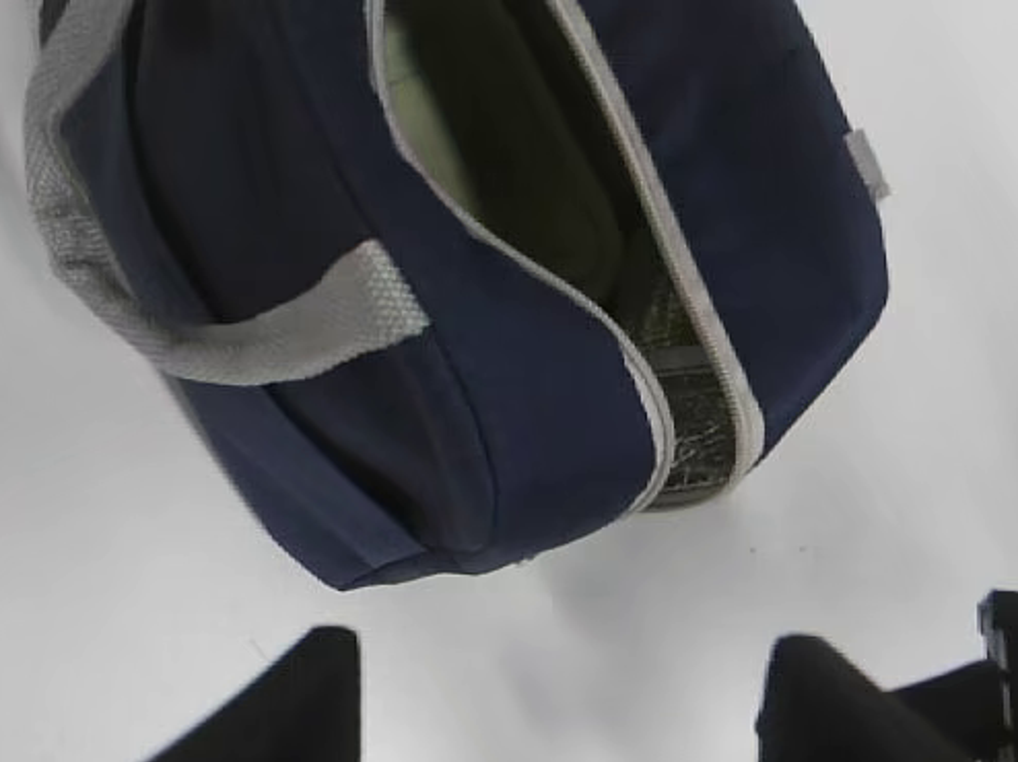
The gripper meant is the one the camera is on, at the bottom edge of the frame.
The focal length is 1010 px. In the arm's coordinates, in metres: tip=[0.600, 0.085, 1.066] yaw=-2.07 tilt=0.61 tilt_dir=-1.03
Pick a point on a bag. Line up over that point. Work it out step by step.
Bag: pixel (491, 279)
Going straight down, the gripper lands at: (308, 642)
Gap right in the picture ≈ 0.007 m
Gap up in the picture ≈ 0.077 m
Picture right, in the arm's axes = (cos(yaw), sin(yaw)) = (cos(-2.07), sin(-2.07)) = (-0.479, -0.878)
Picture up, in the arm's axes = (-sin(yaw), cos(yaw)) = (0.878, -0.479)
Move = gap right * picture right + gap up * picture up = 0.007 * (-0.479, -0.878) + 0.077 * (0.878, -0.479) = (0.064, -0.043) m
New position = tip + move = (0.600, 0.085) + (0.064, -0.043) = (0.664, 0.042) m
Distance to move = sqrt(0.064^2 + (-0.043)^2) = 0.077 m
Lined up before the move (within 0.02 m)? 0.077 >= 0.02, so no
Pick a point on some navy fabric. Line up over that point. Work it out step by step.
Navy fabric: pixel (724, 81)
Going straight down, the gripper lands at: (308, 642)
Gap right in the picture ≈ 0.083 m
Gap up in the picture ≈ 0.153 m
Picture right, in the arm's axes = (cos(yaw), sin(yaw)) = (cos(-2.07), sin(-2.07)) = (-0.479, -0.878)
Picture up, in the arm's axes = (-sin(yaw), cos(yaw)) = (0.878, -0.479)
Move = gap right * picture right + gap up * picture up = 0.083 * (-0.479, -0.878) + 0.153 * (0.878, -0.479) = (0.095, -0.146) m
New position = tip + move = (0.600, 0.085) + (0.095, -0.146) = (0.695, -0.061) m
Distance to move = sqrt(0.095^2 + (-0.146)^2) = 0.174 m
Lined up before the move (within 0.02 m)? 0.174 >= 0.02, so no
